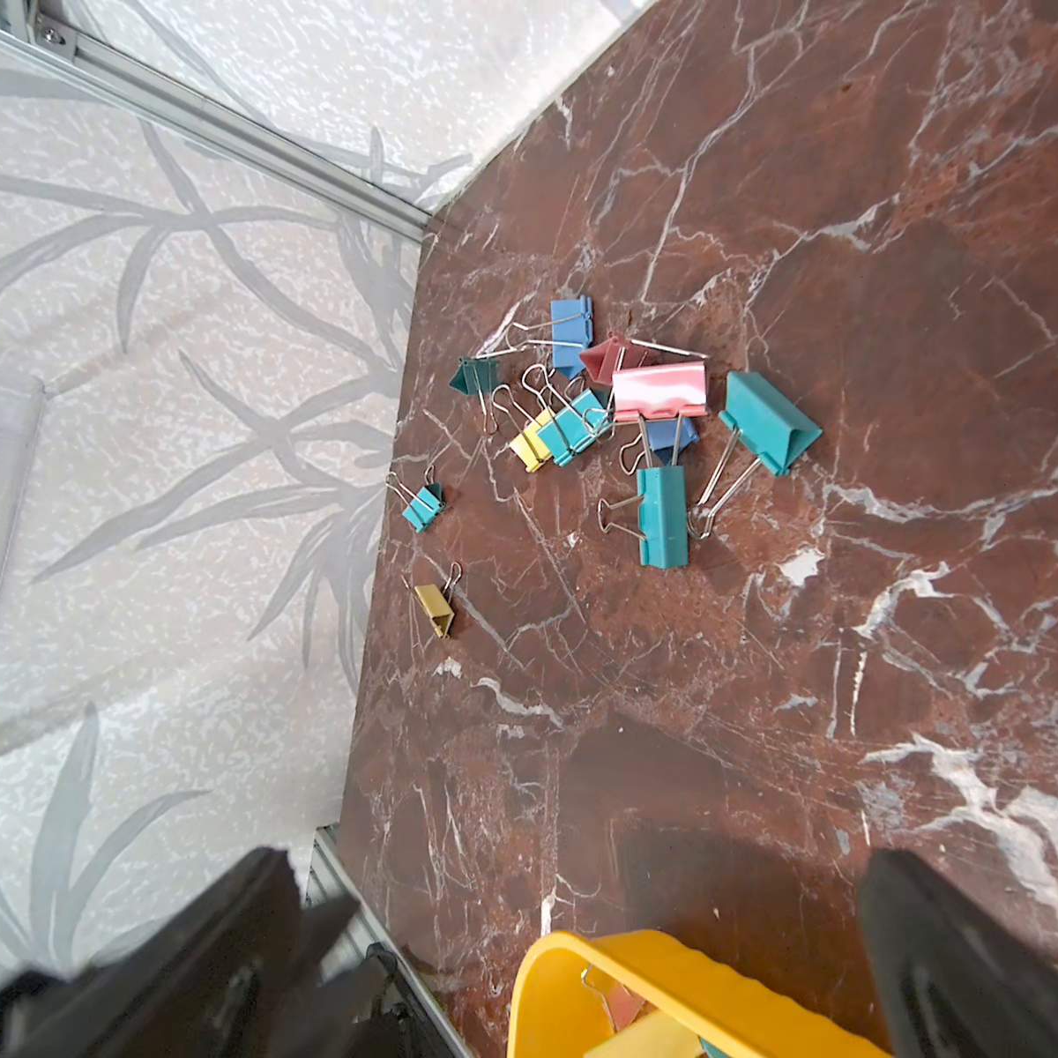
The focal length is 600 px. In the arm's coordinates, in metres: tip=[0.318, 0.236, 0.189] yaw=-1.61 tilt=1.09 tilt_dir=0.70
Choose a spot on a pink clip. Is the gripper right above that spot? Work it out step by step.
Pink clip: pixel (662, 391)
Going straight down, the gripper lands at: (1001, 781)
Offset right in the image ≈ -0.123 m
Offset up in the image ≈ 0.175 m
Image right, in the arm's axes = (cos(yaw), sin(yaw)) = (cos(-1.61), sin(-1.61)) = (-0.039, -0.999)
Image up, in the arm's axes = (-sin(yaw), cos(yaw)) = (0.999, -0.039)
Move = offset right × image right + offset up × image up = -0.123 × (-0.039, -0.999) + 0.175 × (0.999, -0.039) = (0.180, 0.116) m
New position = tip + move = (0.318, 0.236) + (0.180, 0.116) = (0.498, 0.352) m
Length of the move = √(0.180² + 0.116²) = 0.214 m
Lined up (within 0.02 m)? 0.214 ≥ 0.02, so no
